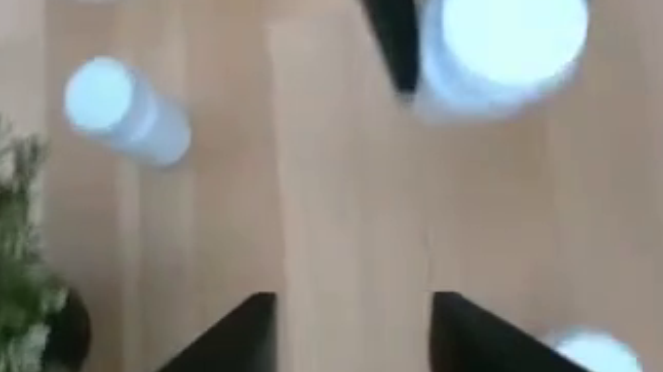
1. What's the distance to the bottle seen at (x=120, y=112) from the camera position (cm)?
Around 30.6 centimetres.
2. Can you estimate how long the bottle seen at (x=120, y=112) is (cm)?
Around 7.1 centimetres, longest side.
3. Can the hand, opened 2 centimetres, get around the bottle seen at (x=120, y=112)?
No.
